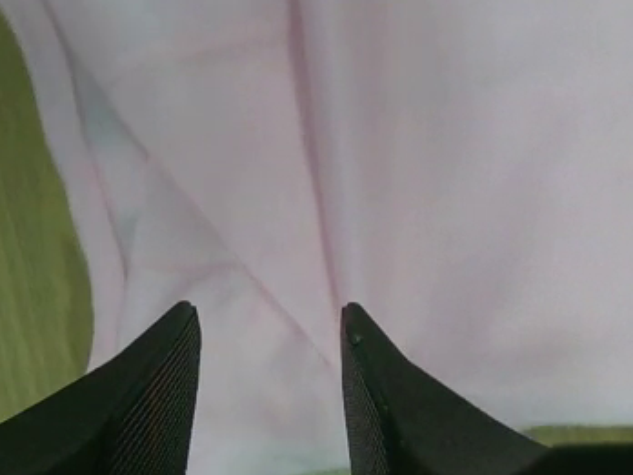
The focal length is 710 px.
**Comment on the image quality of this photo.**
The image is soft and somewhat blurry, with little fine detail visible.

**Give me the range from the camera to the point at (x=48, y=24). Roughly is fine.**
It's about 25cm away.

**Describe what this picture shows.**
Two dark, ridged gripper fingers are open over a pale pinkish cloth with folds and creases, lying on a green surface.

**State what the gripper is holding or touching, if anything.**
Nothing is visibly held between the gripper's open fingers, and it isn't clear whether they are touching the cloth below.

